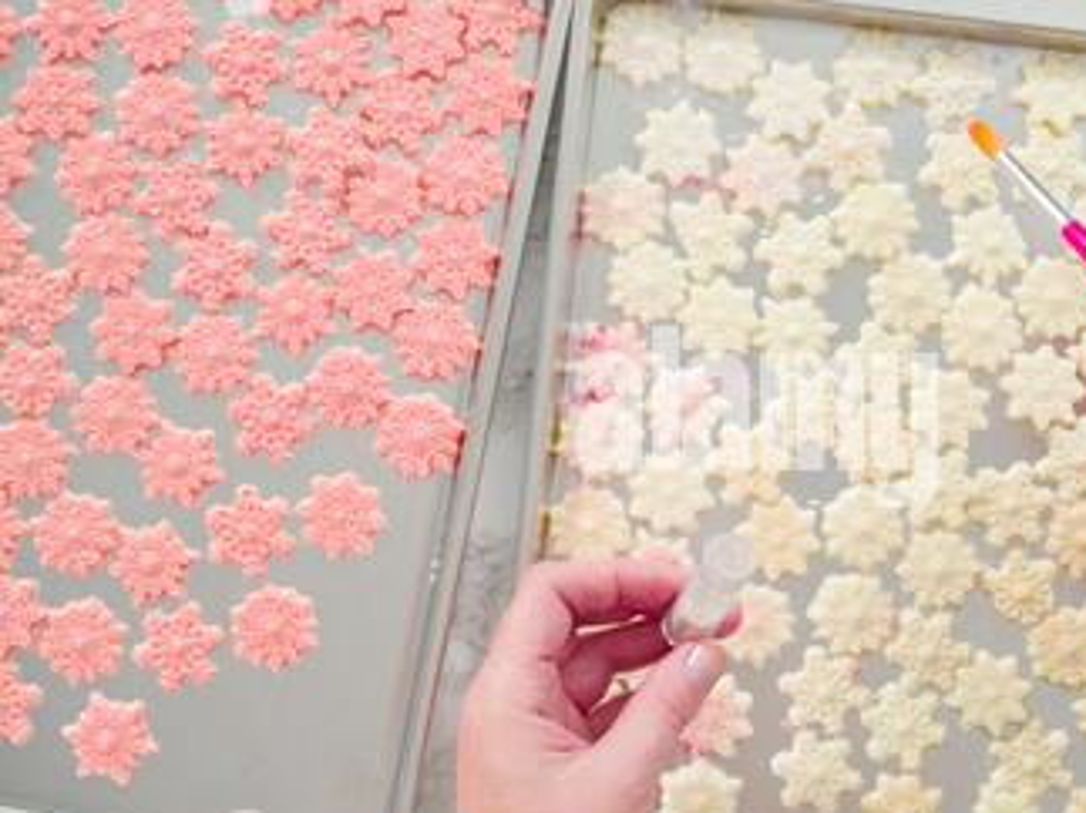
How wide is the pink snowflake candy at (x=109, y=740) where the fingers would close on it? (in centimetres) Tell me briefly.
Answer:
Maybe 4 centimeters.
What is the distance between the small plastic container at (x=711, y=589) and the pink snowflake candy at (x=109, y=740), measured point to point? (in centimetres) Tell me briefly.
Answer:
Around 28 centimeters, point to point.
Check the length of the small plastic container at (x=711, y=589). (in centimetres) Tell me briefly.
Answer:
Somewhere around 5 centimeters.
